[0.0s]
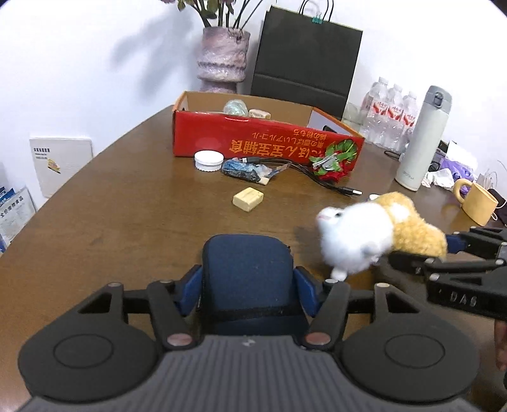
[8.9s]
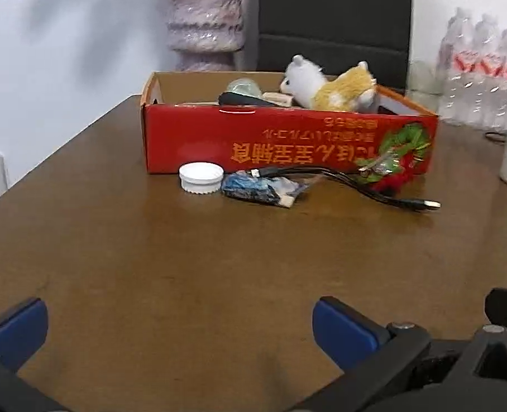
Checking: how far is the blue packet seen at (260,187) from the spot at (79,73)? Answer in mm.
589 mm.

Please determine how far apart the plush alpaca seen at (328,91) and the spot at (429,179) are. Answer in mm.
190 mm.

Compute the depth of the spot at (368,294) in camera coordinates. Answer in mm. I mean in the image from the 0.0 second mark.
89 mm.

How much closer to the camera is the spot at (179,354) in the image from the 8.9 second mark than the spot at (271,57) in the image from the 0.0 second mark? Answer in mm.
289 mm.

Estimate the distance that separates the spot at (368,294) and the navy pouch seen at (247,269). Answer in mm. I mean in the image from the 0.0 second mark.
72 mm.

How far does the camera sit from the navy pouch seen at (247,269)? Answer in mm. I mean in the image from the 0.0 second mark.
138 mm.

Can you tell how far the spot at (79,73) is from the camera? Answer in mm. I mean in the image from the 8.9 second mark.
760 mm.

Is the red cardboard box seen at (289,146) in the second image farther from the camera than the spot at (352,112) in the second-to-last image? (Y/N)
N.

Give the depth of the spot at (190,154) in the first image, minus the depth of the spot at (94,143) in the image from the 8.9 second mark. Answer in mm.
-147 mm.

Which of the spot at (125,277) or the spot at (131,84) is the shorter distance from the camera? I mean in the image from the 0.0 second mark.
The spot at (125,277).

